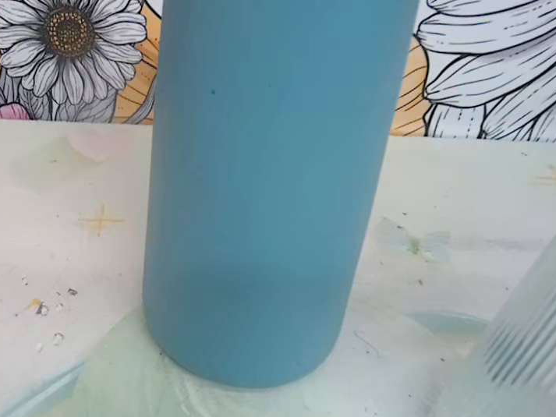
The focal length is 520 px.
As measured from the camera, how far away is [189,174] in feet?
0.613

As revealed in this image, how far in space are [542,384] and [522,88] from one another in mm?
340

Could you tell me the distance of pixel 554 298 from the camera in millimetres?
200

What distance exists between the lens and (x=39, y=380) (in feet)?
0.731

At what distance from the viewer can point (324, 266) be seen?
21.4 cm

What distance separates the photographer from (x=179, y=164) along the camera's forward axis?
18.7 centimetres

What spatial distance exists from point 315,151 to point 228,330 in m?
0.081

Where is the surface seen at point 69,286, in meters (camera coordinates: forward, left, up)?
(0.271, 0.115, -0.040)

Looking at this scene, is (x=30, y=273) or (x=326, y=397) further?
(x=30, y=273)

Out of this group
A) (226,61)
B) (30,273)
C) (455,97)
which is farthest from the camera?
(455,97)

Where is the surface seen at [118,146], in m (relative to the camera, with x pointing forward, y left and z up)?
(0.389, 0.123, 0.045)

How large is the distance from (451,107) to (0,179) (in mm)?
367

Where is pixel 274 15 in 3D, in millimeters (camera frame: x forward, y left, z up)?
(153, 3, 49)

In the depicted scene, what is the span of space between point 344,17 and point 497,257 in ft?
0.786

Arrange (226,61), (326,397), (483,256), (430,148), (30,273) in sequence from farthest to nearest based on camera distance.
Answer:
1. (430,148)
2. (483,256)
3. (30,273)
4. (326,397)
5. (226,61)

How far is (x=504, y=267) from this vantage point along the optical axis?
351 mm

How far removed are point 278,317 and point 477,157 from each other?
28.2 centimetres

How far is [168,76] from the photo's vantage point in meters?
0.179

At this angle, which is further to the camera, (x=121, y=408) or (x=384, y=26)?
(x=121, y=408)

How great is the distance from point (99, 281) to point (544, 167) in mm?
338

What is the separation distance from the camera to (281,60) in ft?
0.522

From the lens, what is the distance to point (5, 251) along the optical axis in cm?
28.3

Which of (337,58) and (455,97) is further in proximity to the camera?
(455,97)
